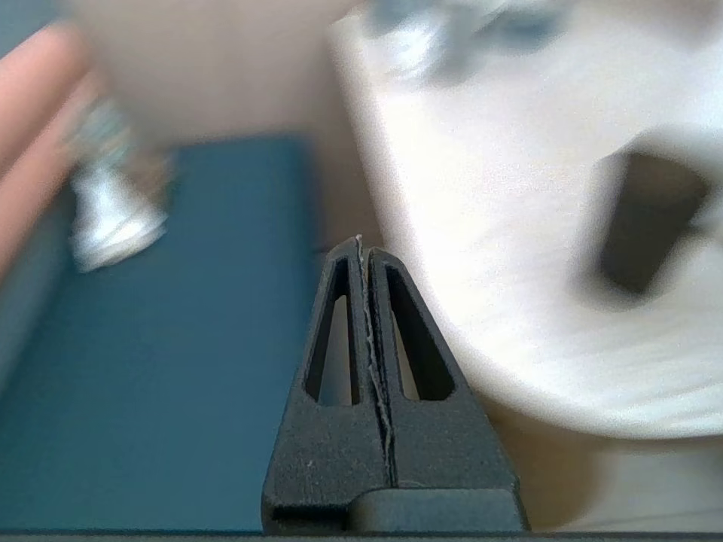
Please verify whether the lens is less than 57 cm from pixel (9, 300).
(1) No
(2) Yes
(1) No

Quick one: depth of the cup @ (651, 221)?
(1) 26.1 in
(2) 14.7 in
(2) 14.7 in

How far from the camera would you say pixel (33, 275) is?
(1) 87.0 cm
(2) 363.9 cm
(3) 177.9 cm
(1) 87.0 cm

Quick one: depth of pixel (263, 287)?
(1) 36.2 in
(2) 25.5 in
(1) 36.2 in

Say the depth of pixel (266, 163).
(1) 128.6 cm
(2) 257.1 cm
(1) 128.6 cm

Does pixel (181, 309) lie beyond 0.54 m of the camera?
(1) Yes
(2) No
(1) Yes

